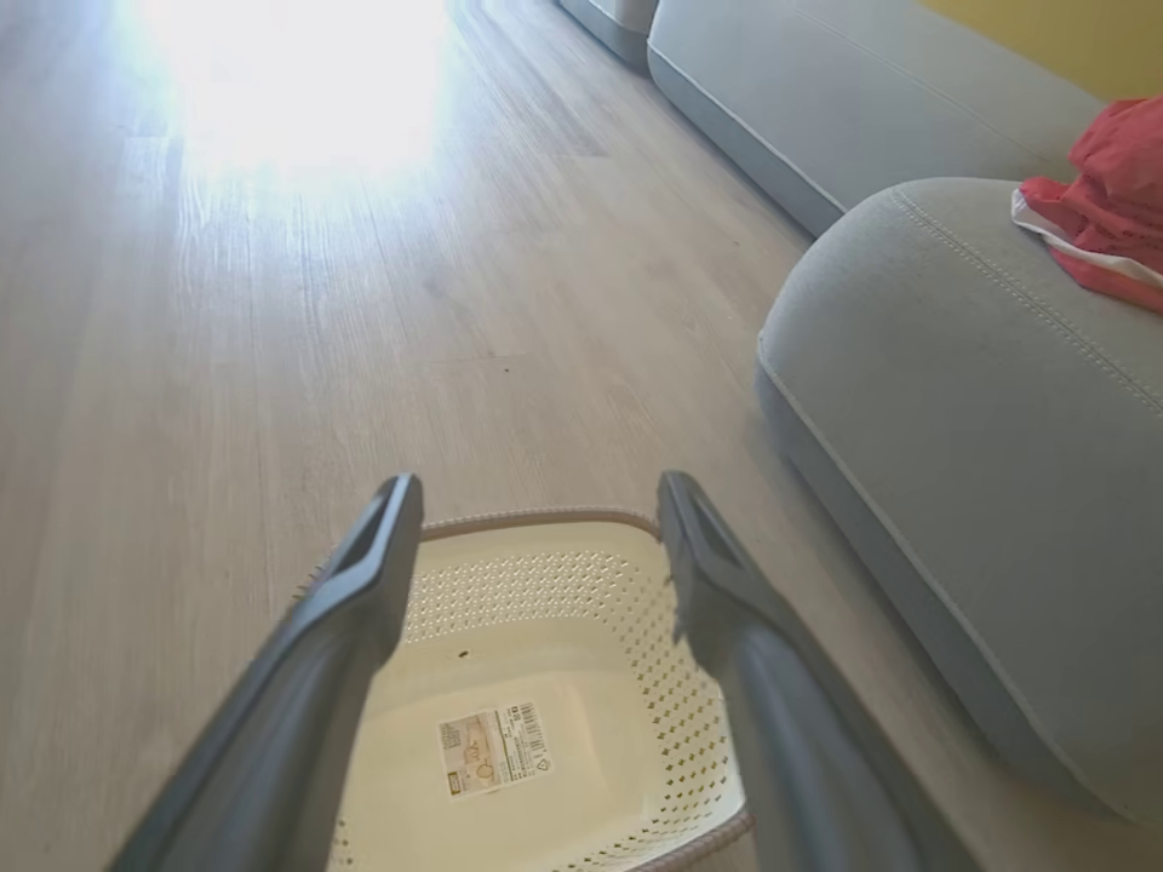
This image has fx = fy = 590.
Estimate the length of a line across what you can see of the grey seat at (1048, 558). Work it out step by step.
Real size: about 43.6 cm
Edge pixels: (1048, 254), (1048, 786)
Size in pixels = 786 - 254 = 532 px
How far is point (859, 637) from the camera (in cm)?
60.8
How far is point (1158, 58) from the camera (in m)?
1.043
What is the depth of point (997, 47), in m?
1.155
